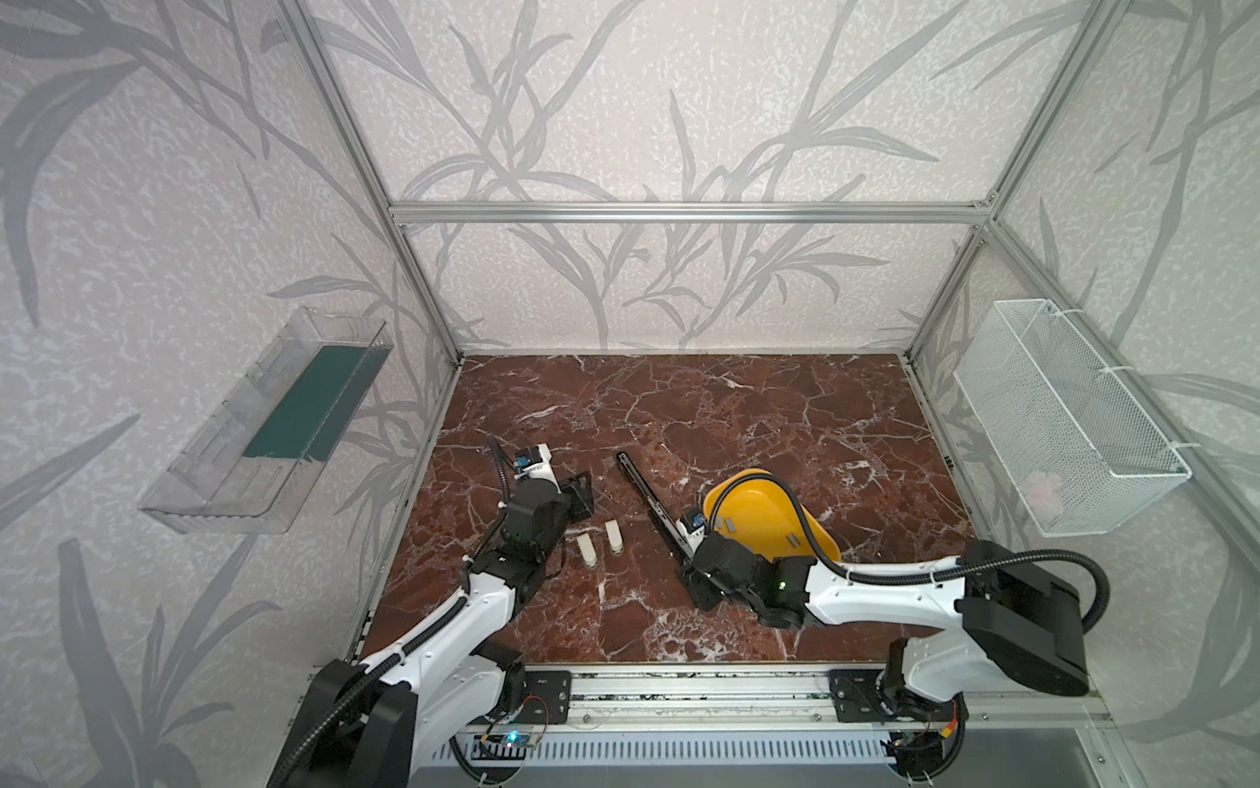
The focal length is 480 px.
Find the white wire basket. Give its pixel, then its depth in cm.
(1070, 466), 78.2 cm
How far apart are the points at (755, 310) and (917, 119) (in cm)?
49.0
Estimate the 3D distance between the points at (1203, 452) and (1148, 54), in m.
0.559
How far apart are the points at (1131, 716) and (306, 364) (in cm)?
136.2
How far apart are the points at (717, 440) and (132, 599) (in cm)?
89.5
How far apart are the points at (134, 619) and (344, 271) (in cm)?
57.6
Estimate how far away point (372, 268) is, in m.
0.948
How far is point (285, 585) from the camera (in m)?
0.736
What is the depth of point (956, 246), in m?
1.048
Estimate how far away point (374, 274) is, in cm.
95.0
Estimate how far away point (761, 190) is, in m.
0.960
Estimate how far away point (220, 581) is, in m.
0.626
